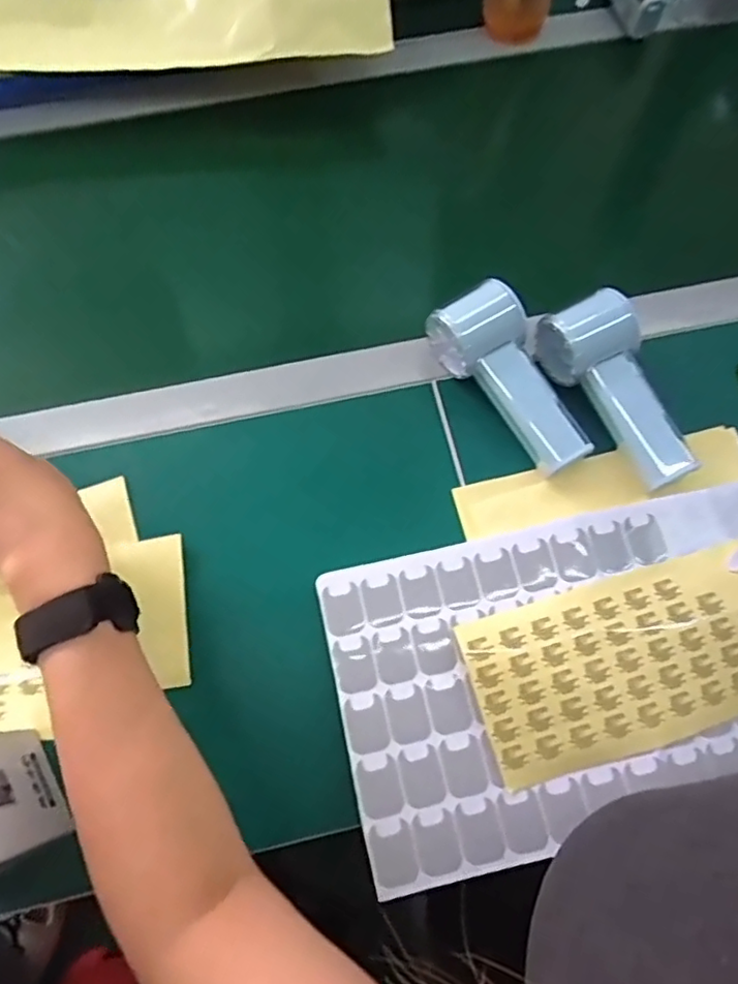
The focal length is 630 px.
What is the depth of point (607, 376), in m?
0.461
